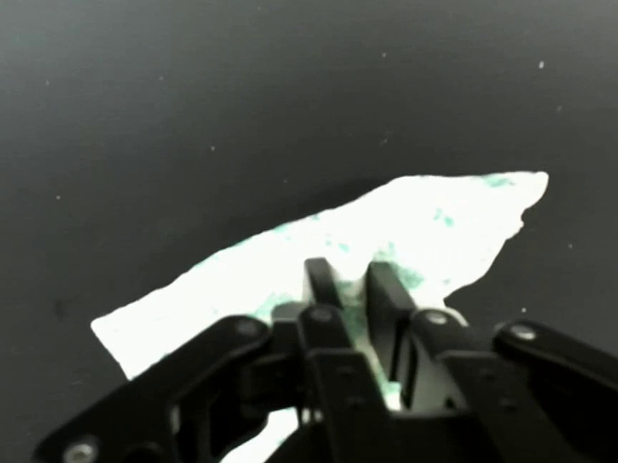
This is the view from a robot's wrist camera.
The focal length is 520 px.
<question>I need to know which is nearer the camera, the surface at 380,2 or the surface at 81,264.</question>
<answer>The surface at 380,2.</answer>
<question>Distance of the surface at 468,299 from the lens (centimetres)? Roughly is fine.</question>
<answer>22 cm.</answer>
<question>From the camera, how far is the surface at 506,244 (centimetres)? Roughly is fine.</question>
<answer>21 cm.</answer>
<question>I'd like the distance from the camera to the surface at 61,353. (in centimetres) Roughly is fine.</question>
<answer>23 cm.</answer>
